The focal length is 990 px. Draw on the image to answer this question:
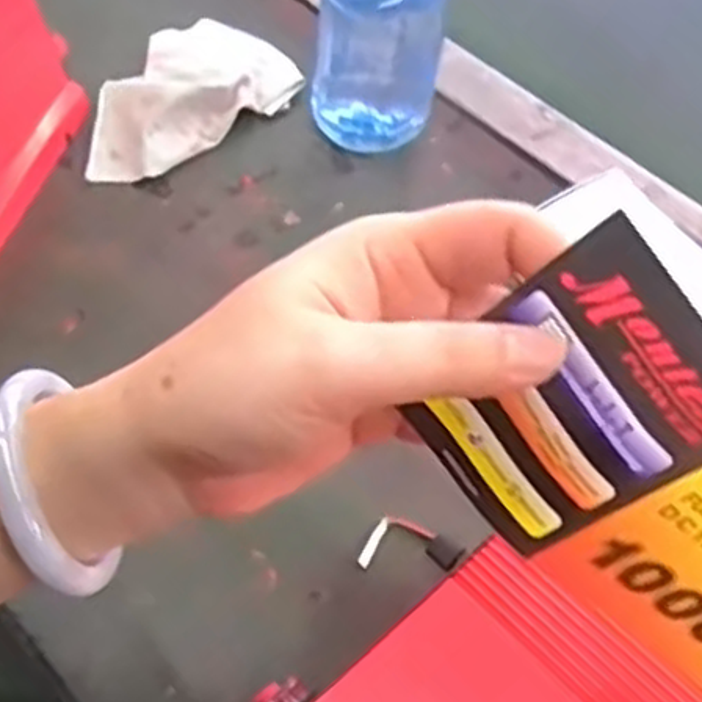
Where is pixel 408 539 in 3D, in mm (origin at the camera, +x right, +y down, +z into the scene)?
(26, 91, 479)

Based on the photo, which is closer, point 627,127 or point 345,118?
point 345,118

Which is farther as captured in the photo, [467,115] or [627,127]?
[627,127]

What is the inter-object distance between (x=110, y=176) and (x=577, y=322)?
0.401m

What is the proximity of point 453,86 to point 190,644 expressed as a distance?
1.254ft

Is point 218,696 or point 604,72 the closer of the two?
point 218,696

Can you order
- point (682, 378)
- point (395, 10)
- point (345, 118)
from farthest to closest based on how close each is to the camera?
point (345, 118) → point (395, 10) → point (682, 378)

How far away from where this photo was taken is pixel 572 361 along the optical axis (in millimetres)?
250

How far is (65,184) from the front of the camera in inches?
22.84

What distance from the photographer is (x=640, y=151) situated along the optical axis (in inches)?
38.02

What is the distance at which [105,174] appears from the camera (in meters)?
0.583

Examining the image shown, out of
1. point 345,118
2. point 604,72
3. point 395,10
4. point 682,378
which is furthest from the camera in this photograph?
point 604,72

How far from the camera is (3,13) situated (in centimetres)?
54.2

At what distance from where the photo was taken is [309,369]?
0.809 ft

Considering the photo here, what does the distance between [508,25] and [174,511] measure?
69.4 cm

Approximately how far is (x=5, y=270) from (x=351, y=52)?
0.753ft

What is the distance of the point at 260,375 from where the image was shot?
0.822ft

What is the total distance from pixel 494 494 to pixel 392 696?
0.478ft

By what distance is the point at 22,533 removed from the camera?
11.86 inches

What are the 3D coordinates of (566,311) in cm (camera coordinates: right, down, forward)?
(5.1, -0.9, 25.1)

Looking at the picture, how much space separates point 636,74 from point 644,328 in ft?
2.449

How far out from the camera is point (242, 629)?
456 mm

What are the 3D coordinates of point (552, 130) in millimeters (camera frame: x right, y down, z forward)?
(118, -132, 632)
